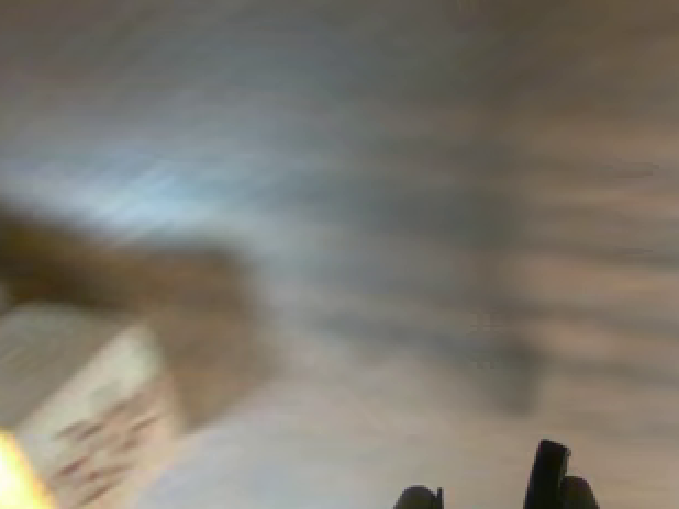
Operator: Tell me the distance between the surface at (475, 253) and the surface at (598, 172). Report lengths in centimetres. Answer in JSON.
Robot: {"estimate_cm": 2.0}
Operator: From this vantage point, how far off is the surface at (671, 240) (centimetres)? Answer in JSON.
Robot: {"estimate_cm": 7.9}
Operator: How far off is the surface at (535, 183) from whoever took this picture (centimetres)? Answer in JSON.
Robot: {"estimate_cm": 8.4}
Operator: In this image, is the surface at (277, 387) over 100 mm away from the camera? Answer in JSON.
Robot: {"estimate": true}
